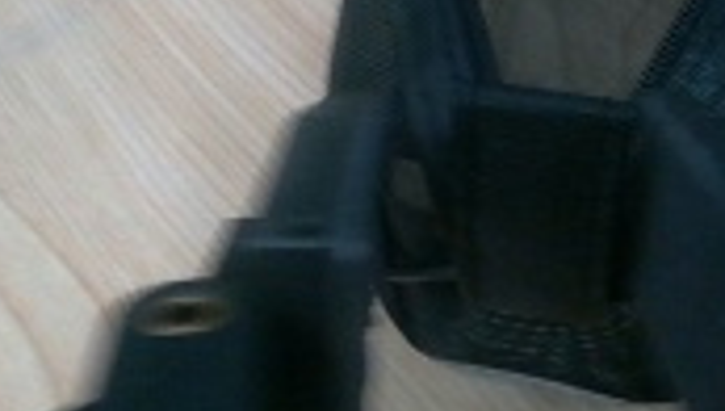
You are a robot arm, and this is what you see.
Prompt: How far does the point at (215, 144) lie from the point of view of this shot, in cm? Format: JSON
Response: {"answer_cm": 20.3}

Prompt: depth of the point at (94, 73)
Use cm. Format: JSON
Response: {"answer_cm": 22.0}

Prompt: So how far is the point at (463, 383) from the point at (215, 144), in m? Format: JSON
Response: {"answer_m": 0.078}

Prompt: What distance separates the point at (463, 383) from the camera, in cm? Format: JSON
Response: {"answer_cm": 16.5}

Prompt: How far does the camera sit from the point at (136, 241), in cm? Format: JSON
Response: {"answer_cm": 19.1}

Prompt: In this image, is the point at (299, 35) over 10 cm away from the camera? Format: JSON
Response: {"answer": true}

